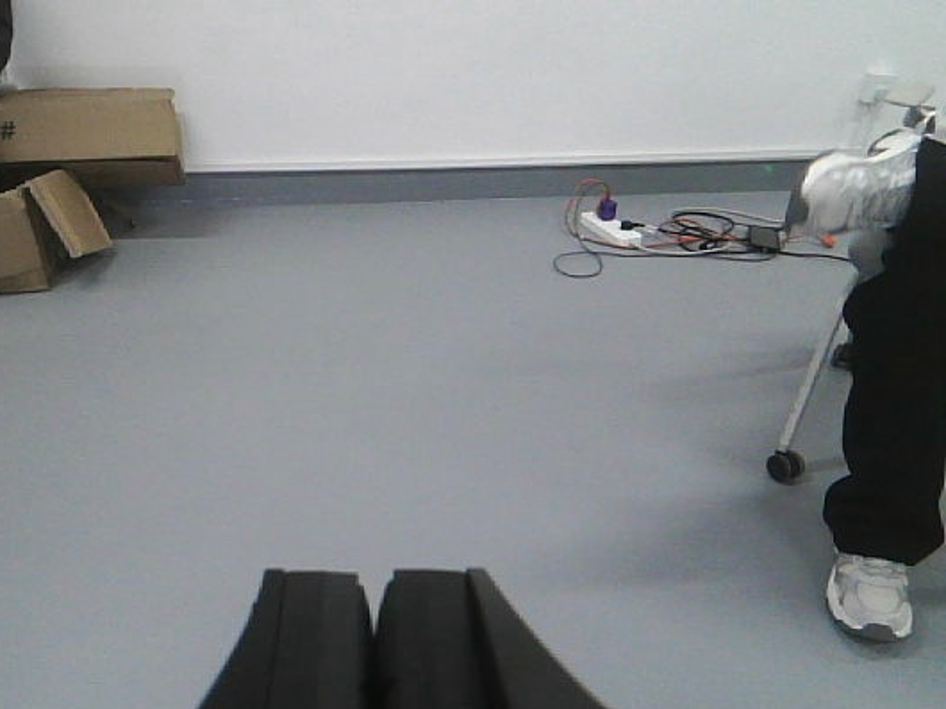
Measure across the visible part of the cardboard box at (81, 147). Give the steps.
Real size ≈ 24.8 cm
Edges: (81, 90), (81, 183)
Size in the image = 183 - 90 = 93 px
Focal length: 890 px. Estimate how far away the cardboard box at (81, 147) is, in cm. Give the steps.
Depth = focal length * real size / size in the image = 890 * 24.8 / 93 = 237.3 cm
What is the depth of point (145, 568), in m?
1.418
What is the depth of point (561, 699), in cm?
9.7
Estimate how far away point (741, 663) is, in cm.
127.9
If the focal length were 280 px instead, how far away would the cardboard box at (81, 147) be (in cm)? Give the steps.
Depth = focal length * real size / size in the image = 280 * 24.8 / 93 = 74.7 cm
